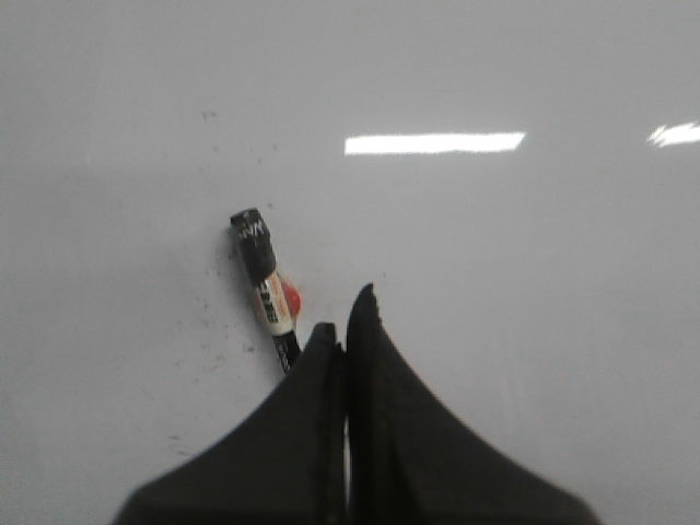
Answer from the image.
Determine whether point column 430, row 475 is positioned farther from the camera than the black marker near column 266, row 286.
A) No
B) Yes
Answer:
A
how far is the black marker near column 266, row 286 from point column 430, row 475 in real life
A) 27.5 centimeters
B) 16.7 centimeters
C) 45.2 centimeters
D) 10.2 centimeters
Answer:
A
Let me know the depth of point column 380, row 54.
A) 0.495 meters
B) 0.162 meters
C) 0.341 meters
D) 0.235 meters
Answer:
C
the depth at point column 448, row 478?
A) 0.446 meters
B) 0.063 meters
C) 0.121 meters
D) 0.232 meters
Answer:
B
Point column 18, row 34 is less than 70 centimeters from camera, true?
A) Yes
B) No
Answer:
A
